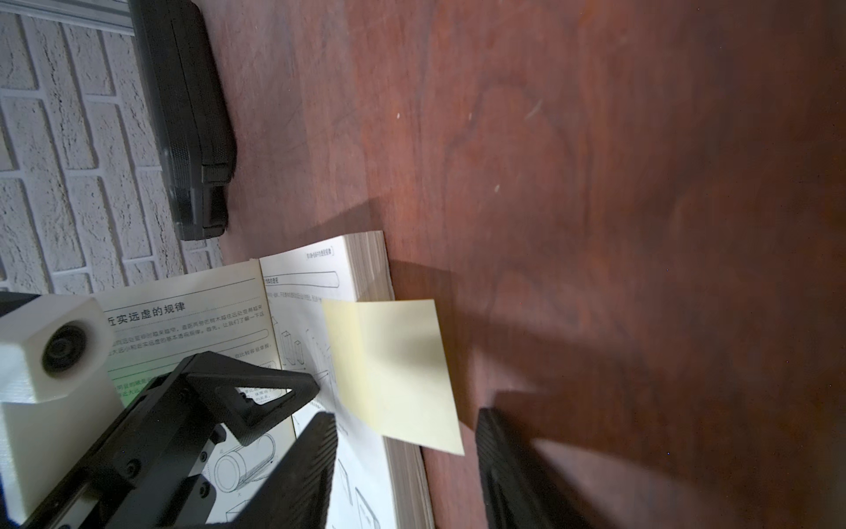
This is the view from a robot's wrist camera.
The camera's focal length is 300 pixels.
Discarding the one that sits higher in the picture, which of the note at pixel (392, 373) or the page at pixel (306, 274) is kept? the note
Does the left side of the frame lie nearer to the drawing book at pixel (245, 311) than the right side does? yes
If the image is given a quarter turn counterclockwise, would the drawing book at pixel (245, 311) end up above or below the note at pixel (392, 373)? below
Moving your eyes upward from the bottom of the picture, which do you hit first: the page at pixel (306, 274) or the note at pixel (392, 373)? the note
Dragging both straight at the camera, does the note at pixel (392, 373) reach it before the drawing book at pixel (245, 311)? yes
